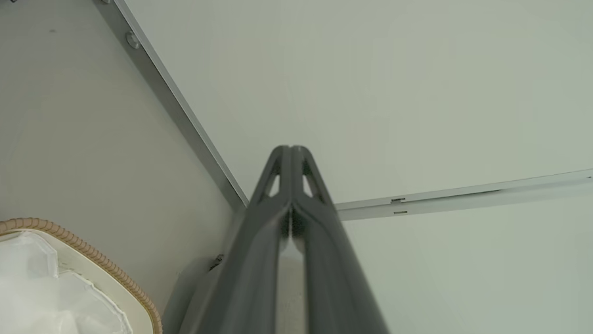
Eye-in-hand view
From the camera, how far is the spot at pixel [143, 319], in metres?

0.448 m

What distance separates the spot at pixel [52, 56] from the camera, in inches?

21.6 in

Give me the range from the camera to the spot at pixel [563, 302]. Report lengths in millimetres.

981 mm

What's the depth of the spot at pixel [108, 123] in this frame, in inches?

25.3 in

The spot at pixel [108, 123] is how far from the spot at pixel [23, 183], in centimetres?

21.6 cm

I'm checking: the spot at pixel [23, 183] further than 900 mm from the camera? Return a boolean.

False

